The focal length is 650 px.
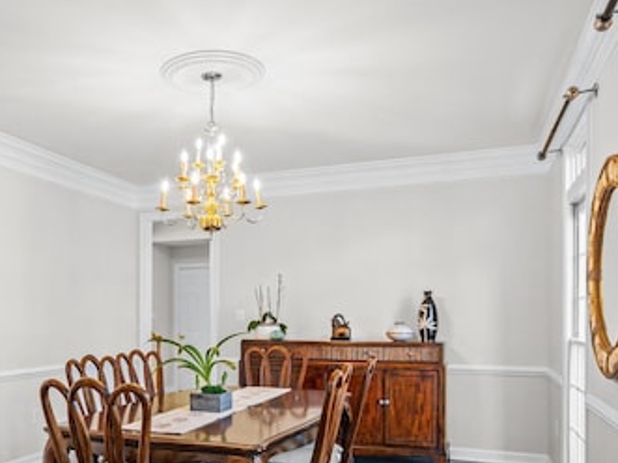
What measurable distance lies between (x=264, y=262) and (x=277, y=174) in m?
0.87

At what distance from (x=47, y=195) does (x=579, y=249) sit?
4.12m

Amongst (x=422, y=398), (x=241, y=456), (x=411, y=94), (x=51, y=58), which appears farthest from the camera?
(x=422, y=398)

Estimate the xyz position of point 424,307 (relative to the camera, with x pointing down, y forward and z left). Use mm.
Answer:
(668, 5876, -977)

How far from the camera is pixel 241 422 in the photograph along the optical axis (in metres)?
3.19

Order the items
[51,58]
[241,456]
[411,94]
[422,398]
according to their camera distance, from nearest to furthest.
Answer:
1. [241,456]
2. [51,58]
3. [411,94]
4. [422,398]

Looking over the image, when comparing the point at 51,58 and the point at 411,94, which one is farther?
the point at 411,94

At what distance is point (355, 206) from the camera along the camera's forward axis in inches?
252

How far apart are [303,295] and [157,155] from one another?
1.97 meters

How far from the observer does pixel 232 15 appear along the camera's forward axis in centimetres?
312

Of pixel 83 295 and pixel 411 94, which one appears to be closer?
pixel 411 94

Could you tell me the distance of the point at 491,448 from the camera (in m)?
5.84

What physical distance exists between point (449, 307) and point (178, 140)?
2800mm

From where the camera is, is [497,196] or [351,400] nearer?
[351,400]

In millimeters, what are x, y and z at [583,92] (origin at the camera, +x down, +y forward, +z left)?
(-692, 3714, -1368)

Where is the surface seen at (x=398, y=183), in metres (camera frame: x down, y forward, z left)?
(-0.42, 6.30, -0.79)

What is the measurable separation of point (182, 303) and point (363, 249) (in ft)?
9.65

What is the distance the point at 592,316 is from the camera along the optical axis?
11.6ft

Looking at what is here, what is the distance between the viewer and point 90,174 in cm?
603

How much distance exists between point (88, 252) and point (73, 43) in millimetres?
3089

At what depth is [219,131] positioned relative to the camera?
4.97 meters

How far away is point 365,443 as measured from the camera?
5483 millimetres

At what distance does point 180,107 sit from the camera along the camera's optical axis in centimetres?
438
